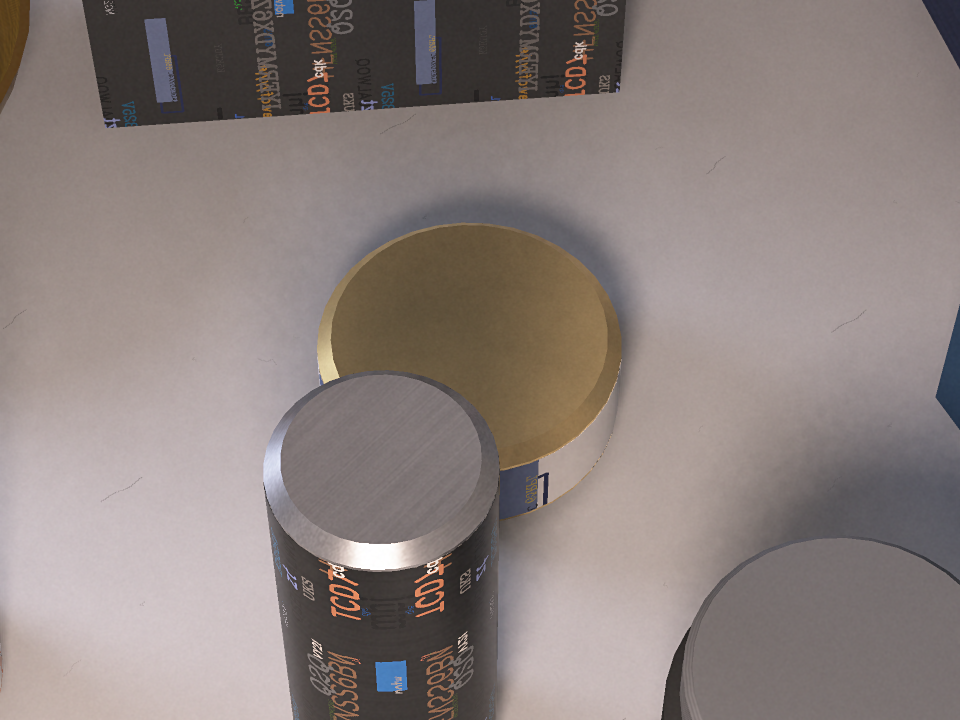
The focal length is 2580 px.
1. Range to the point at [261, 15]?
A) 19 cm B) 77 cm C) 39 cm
B)
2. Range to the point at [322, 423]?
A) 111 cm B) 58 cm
B)
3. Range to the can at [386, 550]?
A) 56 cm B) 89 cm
A)
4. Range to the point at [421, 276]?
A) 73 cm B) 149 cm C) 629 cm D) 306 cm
A)
